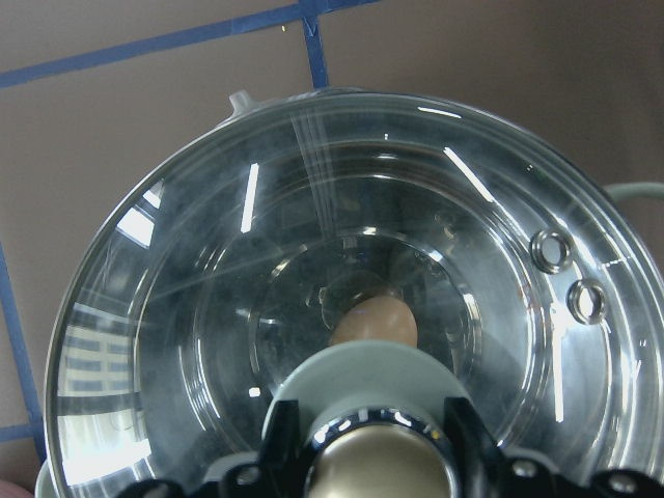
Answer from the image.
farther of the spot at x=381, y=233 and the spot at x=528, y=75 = The spot at x=528, y=75.
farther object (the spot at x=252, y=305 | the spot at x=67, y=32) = The spot at x=67, y=32.
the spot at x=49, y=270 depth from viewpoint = 323 millimeters.
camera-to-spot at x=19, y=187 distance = 320 millimeters.
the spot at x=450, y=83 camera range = 301 millimeters.
